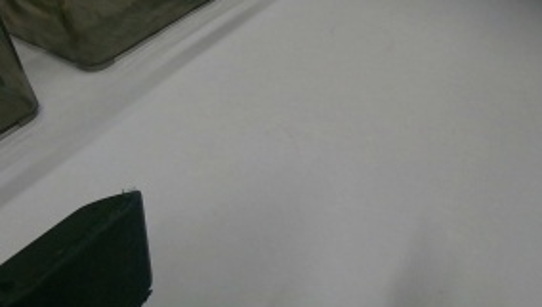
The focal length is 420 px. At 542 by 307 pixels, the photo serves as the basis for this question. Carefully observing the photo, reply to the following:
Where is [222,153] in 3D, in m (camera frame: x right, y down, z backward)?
(-0.021, 0.000, -0.190)

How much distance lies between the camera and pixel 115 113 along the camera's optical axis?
0.20 metres

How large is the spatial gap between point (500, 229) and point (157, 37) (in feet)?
0.69

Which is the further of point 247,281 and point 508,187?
point 508,187

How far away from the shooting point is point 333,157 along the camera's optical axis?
19.1 centimetres

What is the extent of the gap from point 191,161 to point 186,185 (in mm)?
14

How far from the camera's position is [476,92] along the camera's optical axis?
0.23 metres

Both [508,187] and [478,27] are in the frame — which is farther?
[478,27]

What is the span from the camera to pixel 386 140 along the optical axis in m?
0.20

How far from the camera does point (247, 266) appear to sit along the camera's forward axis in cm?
15.1

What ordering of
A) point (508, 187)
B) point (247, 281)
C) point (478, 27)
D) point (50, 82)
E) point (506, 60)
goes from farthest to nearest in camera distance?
point (478, 27) → point (506, 60) → point (50, 82) → point (508, 187) → point (247, 281)

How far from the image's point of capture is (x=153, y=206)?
0.551 ft

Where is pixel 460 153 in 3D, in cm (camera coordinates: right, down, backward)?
(9.4, 0.0, -19.6)

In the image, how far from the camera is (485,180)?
184 millimetres

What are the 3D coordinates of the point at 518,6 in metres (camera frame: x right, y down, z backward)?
(0.192, -0.115, -0.310)

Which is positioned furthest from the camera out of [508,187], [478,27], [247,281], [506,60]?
[478,27]

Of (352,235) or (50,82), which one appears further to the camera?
(50,82)

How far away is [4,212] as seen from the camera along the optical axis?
16.4 cm

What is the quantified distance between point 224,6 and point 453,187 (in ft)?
0.61

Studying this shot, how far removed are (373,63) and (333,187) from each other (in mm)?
101

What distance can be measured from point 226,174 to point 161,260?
46 mm

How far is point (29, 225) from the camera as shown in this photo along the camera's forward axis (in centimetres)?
16.0
